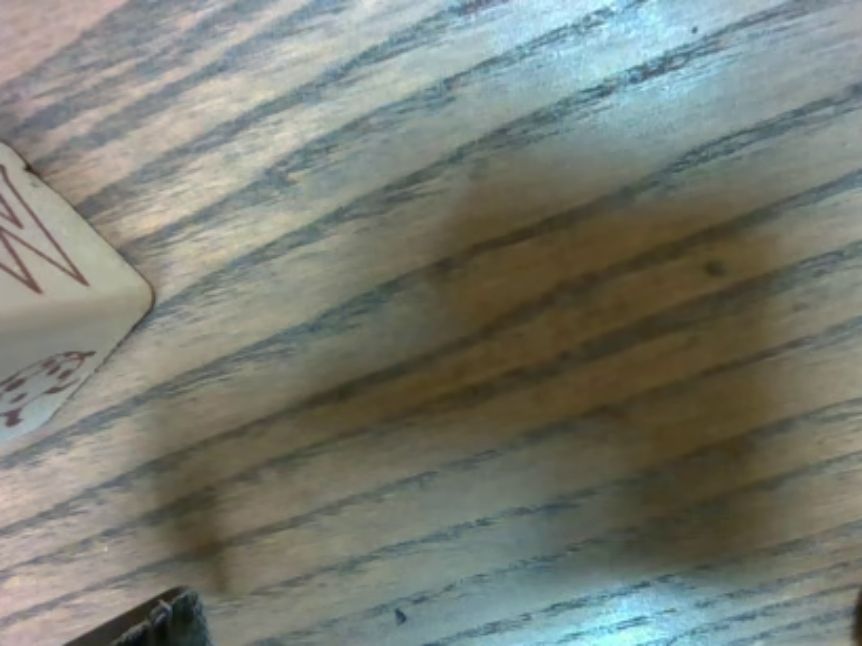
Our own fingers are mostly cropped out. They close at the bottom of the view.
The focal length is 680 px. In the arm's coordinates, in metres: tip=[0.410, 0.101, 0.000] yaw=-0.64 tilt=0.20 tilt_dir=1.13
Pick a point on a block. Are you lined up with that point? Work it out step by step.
Block: pixel (9, 297)
Going straight down, the gripper lands at: (535, 595)
Gap right in the picture ≈ -0.056 m
Gap up in the picture ≈ 0.047 m
Picture right, in the arm's axes = (cos(yaw), sin(yaw)) = (cos(-0.64), sin(-0.64)) = (0.802, -0.597)
Picture up, in the arm's axes = (-sin(yaw), cos(yaw)) = (0.597, 0.802)
Move = gap right × picture right + gap up × picture up = -0.056 × (0.802, -0.597) + 0.047 × (0.597, 0.802) = (-0.017, 0.071) m
Target = tip + move = (0.410, 0.101) + (-0.017, 0.071) = (0.393, 0.172) m
Length of the move = √((-0.017)² + 0.071²) = 0.073 m
Lined up (within 0.02 m)? 0.073 ≥ 0.02, so no
